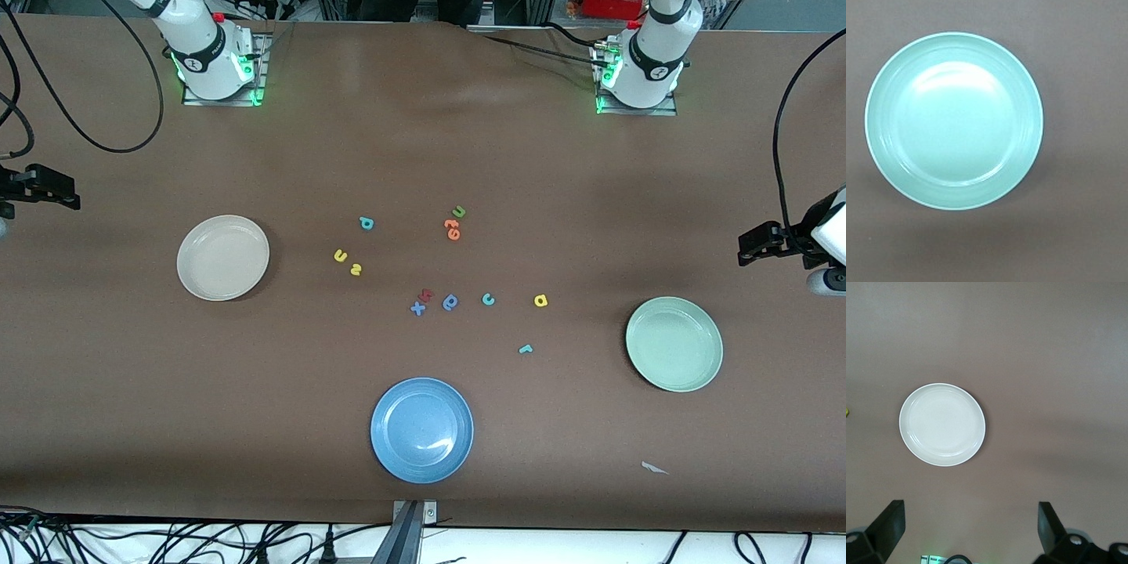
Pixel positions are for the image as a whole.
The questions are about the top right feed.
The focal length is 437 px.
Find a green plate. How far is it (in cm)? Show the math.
Location: (953, 122)
Endpoints: (864, 121), (1043, 121)
Apparent size = 1043 - 864 = 179 px
Actual size ~ 19.8 cm
Depth = focal length * actual size / apparent size = 437 * 19.8 / 179 = 48.3 cm
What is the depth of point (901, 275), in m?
0.53
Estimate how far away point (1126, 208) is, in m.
0.52
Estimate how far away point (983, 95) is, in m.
0.50
